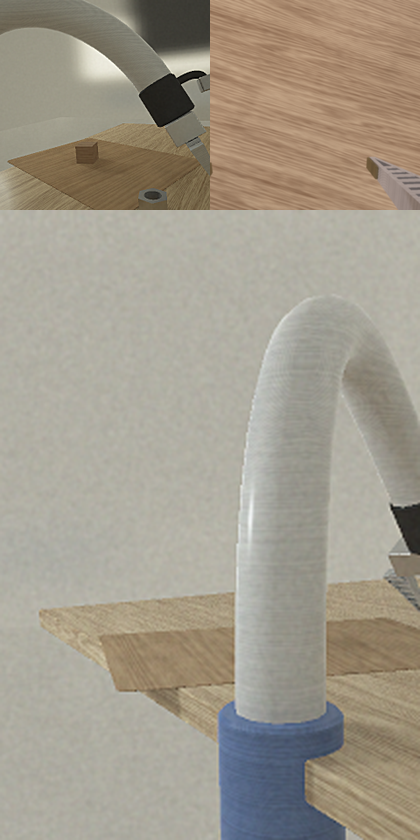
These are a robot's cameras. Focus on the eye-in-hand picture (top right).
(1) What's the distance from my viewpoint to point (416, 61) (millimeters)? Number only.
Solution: 213
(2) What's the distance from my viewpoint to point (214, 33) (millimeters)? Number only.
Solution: 166
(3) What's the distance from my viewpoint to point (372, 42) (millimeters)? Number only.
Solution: 207
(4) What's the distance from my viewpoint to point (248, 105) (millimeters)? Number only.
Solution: 154
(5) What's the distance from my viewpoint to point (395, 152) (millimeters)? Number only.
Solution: 175
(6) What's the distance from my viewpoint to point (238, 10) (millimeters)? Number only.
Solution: 180
